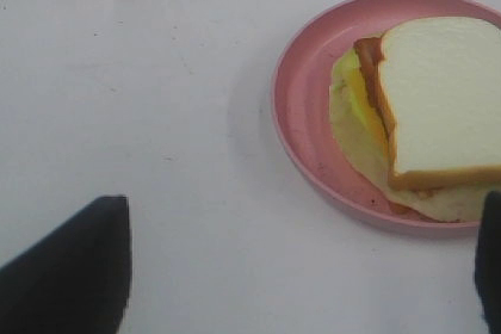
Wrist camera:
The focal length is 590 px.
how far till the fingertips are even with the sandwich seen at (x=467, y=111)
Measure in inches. About 9.5 in
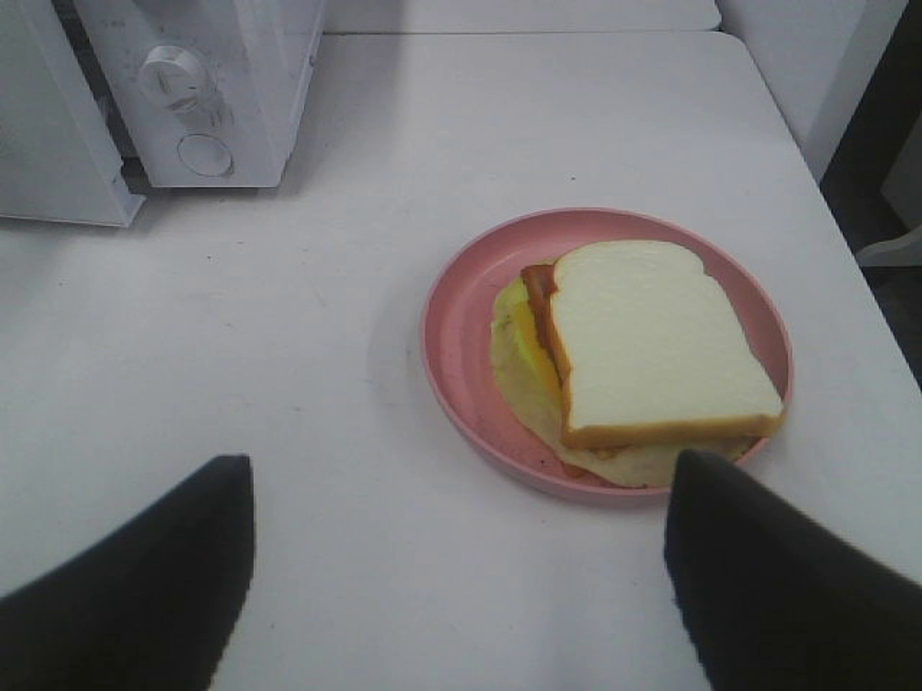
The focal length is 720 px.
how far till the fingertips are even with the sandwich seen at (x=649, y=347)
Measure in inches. About 9.7 in
